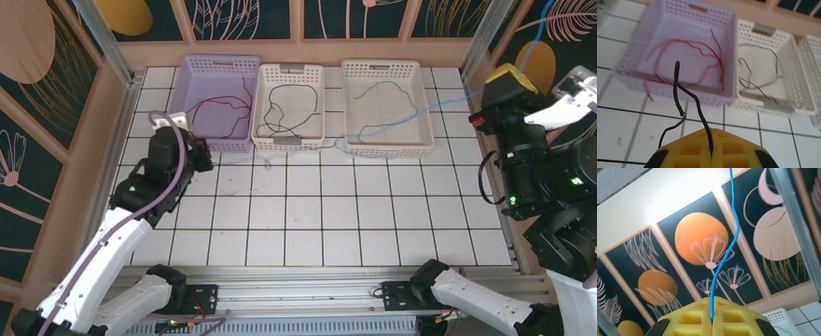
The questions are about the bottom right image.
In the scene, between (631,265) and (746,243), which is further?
(631,265)

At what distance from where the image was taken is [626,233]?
0.695 metres

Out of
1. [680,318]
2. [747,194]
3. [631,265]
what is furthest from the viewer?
[631,265]

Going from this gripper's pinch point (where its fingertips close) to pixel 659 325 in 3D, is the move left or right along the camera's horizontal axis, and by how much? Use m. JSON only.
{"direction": "left", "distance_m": 0.023}

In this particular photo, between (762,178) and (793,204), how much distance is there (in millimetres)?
169

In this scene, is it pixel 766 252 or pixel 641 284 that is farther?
pixel 641 284

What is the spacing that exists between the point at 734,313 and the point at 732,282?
2.243 feet

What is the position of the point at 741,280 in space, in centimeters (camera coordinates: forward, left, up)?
(72.7, -16.9, -14.4)

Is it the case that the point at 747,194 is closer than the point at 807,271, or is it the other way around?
the point at 747,194

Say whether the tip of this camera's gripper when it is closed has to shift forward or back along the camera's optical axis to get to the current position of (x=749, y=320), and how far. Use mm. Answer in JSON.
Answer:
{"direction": "back", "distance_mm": 31}

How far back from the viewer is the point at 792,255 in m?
0.670

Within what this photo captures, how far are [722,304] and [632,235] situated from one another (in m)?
0.742

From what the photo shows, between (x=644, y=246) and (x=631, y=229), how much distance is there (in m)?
0.098

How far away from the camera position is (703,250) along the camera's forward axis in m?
0.694

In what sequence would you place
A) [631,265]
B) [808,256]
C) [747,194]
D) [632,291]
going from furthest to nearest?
[632,291] → [631,265] → [808,256] → [747,194]

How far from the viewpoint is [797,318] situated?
0.672 m

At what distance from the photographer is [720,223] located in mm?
649

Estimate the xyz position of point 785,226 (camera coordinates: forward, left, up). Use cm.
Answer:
(63.3, -35.5, 12.4)

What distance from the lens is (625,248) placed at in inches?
28.34

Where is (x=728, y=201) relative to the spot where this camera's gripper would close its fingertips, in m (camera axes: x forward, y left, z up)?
(0.526, -0.087, 0.268)

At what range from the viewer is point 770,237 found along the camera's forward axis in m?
0.652

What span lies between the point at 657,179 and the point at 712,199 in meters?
0.261

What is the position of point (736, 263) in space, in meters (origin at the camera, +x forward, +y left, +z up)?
(0.701, -0.140, -0.050)

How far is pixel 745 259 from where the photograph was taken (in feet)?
2.269

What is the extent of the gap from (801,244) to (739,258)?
0.291 m

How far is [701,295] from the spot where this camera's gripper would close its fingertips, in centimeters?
70.5

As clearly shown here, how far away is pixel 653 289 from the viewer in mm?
781
